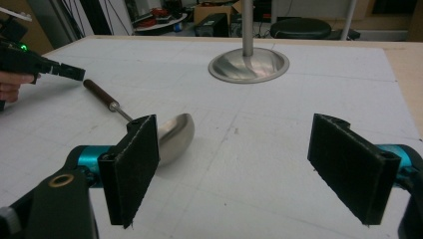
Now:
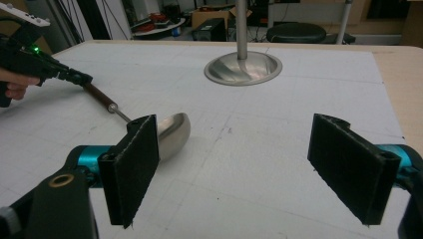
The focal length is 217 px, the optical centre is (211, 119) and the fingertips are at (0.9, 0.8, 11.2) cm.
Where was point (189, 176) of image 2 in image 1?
[194, 180]
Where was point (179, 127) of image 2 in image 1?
[182, 130]
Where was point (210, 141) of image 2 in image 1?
[215, 143]
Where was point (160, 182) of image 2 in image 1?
[163, 186]
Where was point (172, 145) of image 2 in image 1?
[175, 148]
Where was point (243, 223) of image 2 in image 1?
[253, 231]
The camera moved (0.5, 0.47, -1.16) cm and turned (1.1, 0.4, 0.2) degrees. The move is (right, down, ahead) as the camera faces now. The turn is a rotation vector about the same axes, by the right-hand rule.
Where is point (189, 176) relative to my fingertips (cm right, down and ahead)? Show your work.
In image 1: (194, 180)
Lens distortion: small
Without the rotation = (194, 180) rotated by (-1.1, -0.4, -0.2) degrees = (193, 185)
Parallax in y = 185 - 176 = 9 px, too small to triangulate
Depth by eye: about 22.3 cm
Right of the camera = (x - centre x) * depth / focal length = (189 - 211) * 22.3 / 217 = -2.3 cm
Down from the camera = (y - centre y) * depth / focal length = (176 - 119) * 22.3 / 217 = 5.9 cm
From the fingertips = (right, down, depth) - fingertips = (-2.3, 5.9, 22.3) - (0.9, 0.8, 11.2) = (-3.2, 5.1, 11.1) cm
If I closed now, would that point be between the fingertips? no
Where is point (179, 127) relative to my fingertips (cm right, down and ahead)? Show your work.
In image 1: (182, 130)
Lens distortion: small
Without the rotation = (182, 130) rotated by (-1.1, -0.4, -0.2) degrees = (180, 134)
Parallax in y = 134 - 127 = 7 px, too small to triangulate
Depth by eye: about 22.8 cm
Right of the camera = (x - centre x) * depth / focal length = (179 - 211) * 22.8 / 217 = -3.4 cm
Down from the camera = (y - centre y) * depth / focal length = (127 - 119) * 22.8 / 217 = 0.8 cm
From the fingertips = (right, down, depth) - fingertips = (-3.4, 0.8, 22.8) - (0.9, 0.8, 11.2) = (-4.3, 0.0, 11.6) cm
If I closed now, would that point be between the fingertips? no
